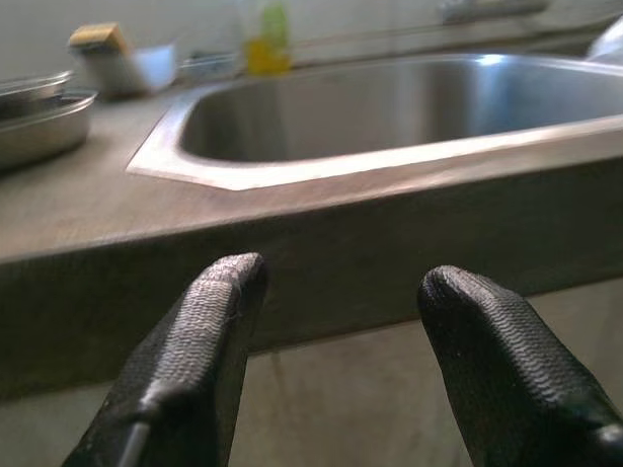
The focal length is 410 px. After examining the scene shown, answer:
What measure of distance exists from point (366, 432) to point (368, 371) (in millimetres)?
62

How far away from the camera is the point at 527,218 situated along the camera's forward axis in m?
0.201

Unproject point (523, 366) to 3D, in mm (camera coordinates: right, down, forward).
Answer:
(33, 20, 63)

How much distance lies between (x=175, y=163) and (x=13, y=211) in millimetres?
88

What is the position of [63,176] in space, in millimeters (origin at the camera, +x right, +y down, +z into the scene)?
(-157, -36, 260)

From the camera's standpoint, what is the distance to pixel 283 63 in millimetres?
613

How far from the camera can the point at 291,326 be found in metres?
0.212

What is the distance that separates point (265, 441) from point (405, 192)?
0.643 ft

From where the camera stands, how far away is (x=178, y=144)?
308 mm

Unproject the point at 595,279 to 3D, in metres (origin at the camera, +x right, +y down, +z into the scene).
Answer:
(0.163, 0.026, 0.234)

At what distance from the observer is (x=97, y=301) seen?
0.184m

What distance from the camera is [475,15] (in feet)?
1.926

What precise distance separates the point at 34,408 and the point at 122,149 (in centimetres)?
17.7

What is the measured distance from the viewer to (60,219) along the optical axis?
19.5 cm

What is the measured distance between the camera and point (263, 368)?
24.1 cm

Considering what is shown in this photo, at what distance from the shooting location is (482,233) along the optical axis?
0.201 meters

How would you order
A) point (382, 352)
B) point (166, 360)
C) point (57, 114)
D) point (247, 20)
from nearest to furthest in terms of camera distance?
point (166, 360) → point (382, 352) → point (57, 114) → point (247, 20)

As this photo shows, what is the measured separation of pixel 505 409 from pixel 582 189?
175 millimetres

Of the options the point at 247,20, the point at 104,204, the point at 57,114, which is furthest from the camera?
the point at 247,20

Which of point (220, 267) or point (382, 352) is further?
point (382, 352)

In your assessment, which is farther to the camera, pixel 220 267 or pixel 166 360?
pixel 220 267

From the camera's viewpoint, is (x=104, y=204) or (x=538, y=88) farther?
(x=538, y=88)

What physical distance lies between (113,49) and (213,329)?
1.854 feet
